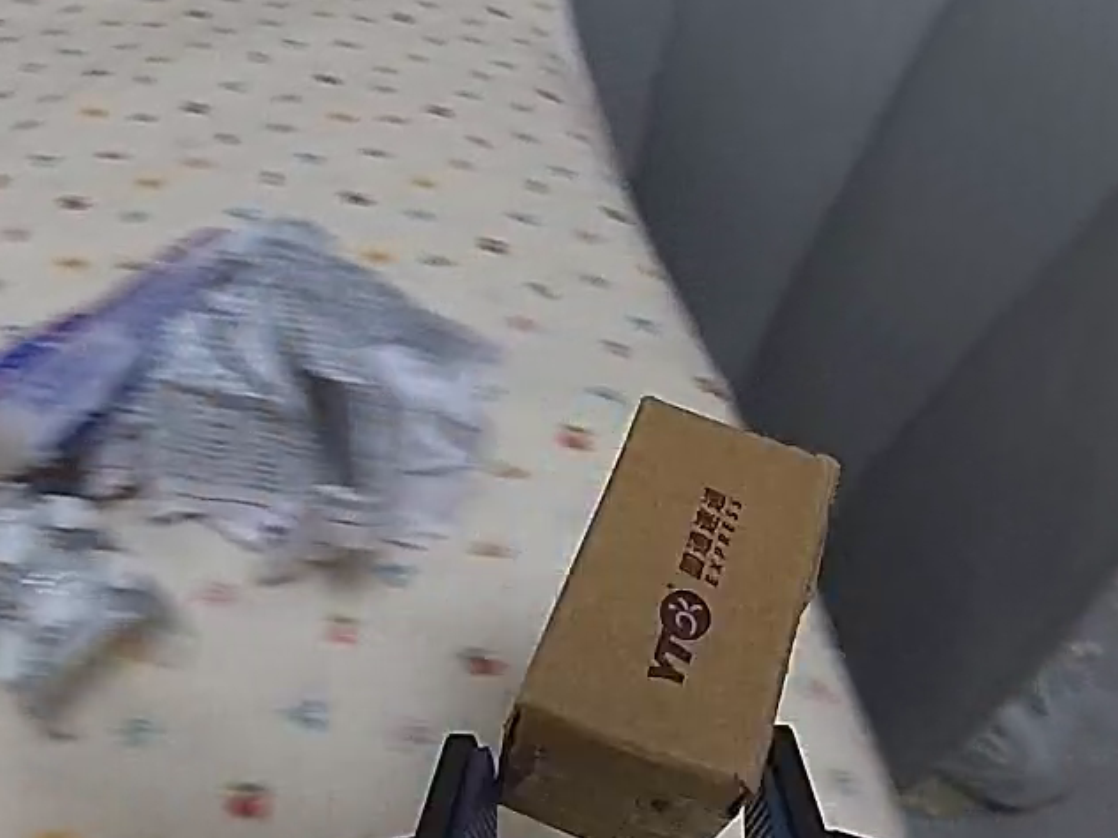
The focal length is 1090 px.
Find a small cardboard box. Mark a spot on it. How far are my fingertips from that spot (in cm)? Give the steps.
Where the fingertips would meet: pixel (609, 774), depth: about 13.1 cm
Small cardboard box: pixel (635, 743), depth: about 10.6 cm
Ahead = object depth - fingertip depth = 10.6 - 13.1 = -2.5 cm
Right of the fingertips: about 0.3 cm
Down from the fingertips: about -1.0 cm
Distance = sqrt(ahead^2 + right^2 + down^2) = sqrt((-2.5)^2 + 0.3^2 + (-1.0)^2) = 2.7 cm
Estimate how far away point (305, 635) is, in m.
0.21
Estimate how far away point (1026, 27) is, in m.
0.48
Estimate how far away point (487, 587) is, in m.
0.23
